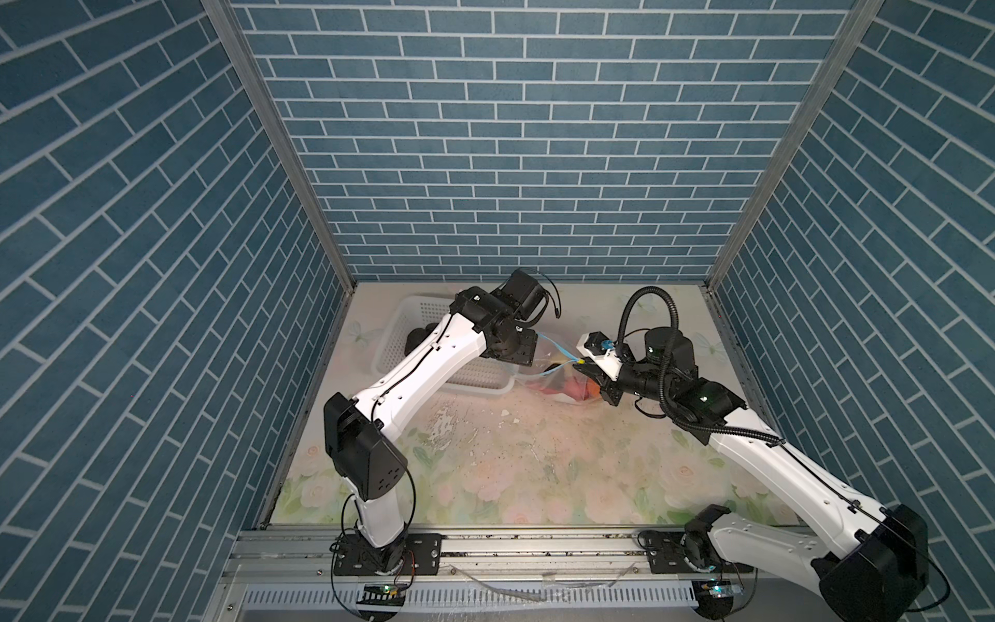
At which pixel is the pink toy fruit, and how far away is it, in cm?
(578, 386), 79.1 cm
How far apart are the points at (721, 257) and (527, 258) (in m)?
0.597
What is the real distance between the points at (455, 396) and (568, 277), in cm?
54.6
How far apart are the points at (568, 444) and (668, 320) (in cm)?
49.5
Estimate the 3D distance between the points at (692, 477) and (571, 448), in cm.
27.6
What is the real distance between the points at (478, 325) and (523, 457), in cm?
47.9
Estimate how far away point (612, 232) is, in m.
1.126
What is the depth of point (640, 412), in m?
0.661
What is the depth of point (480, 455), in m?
0.881
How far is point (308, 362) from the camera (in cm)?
104.2
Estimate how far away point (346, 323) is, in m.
1.135
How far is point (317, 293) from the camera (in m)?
1.094
